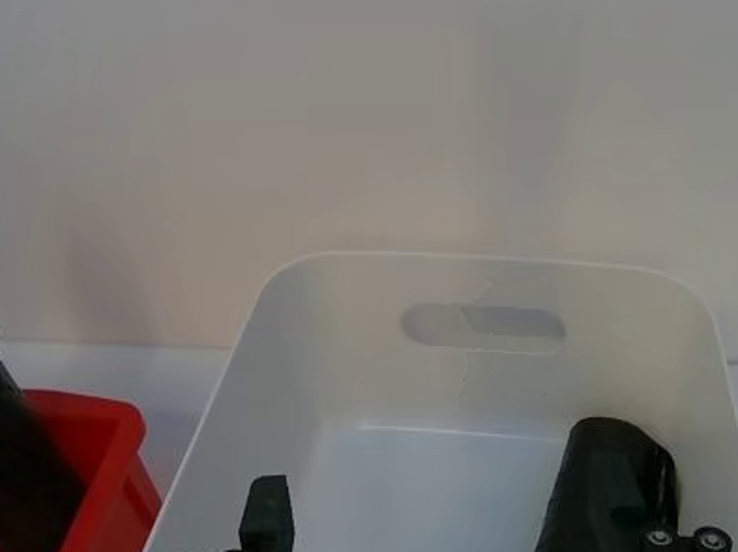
### Please give distance of the white box at pixel 242,397 from the spot at 574,88.
~19.1 cm

### Need to know the nearer one: the spot at 388,509 or the spot at 223,448.
The spot at 223,448, it seems.

### Compute the depth of the white box at pixel 242,397 in camera coordinates.
31.2 cm or so.

### What distance is there between the spot at 223,448 and the spot at 201,403?
Looks like 15.2 cm.

### What's the z-distance of the spot at 574,88 from the camera?
It's roughly 30.6 cm from the lens.

